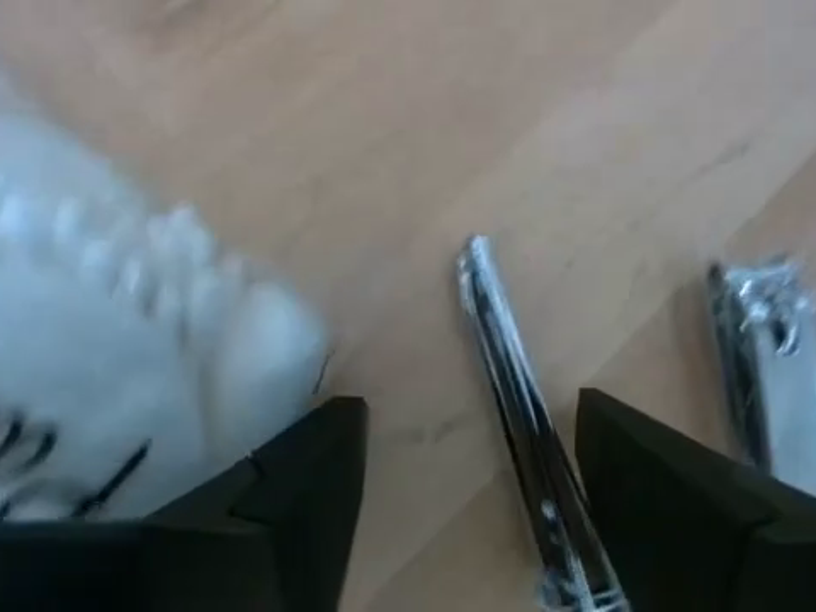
Distance and direction, both horizontal and vertical, from the gripper's aim to the white packet at (21, 391)? Report lengths in inches. left by 3.0 / up by 0.4
